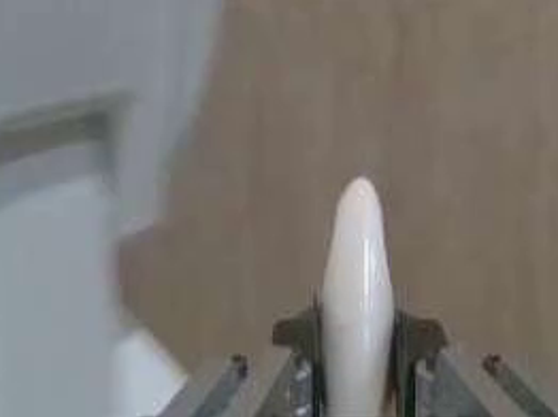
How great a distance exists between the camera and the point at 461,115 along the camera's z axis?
0.457m

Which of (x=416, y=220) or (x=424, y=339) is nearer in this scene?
(x=424, y=339)

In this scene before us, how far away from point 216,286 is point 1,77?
37.4 centimetres

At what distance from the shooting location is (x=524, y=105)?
436 millimetres

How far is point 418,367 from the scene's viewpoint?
17.9cm

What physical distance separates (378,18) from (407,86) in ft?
0.140

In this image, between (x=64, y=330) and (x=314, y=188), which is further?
(x=314, y=188)

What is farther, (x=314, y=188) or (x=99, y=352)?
(x=314, y=188)

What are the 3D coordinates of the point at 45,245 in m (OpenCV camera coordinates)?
(-0.074, 0.008, 0.225)

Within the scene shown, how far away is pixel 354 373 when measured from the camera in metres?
0.193

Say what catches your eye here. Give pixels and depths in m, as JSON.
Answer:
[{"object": "toilet brush", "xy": [358, 281], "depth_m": 0.202}]

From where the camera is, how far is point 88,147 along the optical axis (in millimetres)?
237

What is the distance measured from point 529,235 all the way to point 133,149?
0.953 feet

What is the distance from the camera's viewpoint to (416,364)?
0.589 ft

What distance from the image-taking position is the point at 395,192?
48.4 centimetres

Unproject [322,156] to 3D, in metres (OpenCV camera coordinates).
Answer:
(0.032, -0.029, 0.510)

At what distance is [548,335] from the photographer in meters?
0.441

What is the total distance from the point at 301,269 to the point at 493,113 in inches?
6.68
